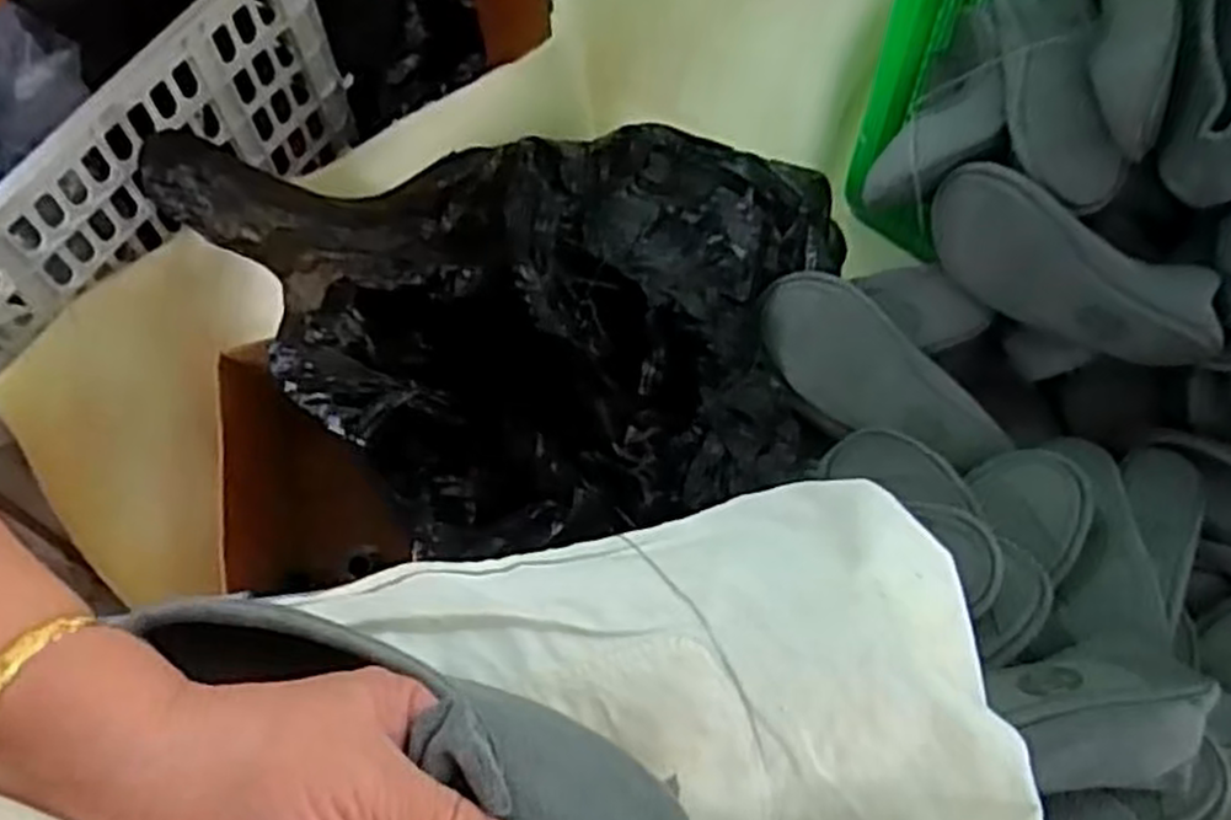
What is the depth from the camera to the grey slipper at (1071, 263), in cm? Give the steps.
Opposite edges: (931, 204), (1221, 351)
Actual size across the view ≈ 25.3 cm
Size in pixels = √((1221 - 931)² + (351 - 204)²) = 325 px
Focal length ≈ 960 px
Depth = focal length × actual size / size in pixels = 960 × 25.3 / 325 = 74.7 cm
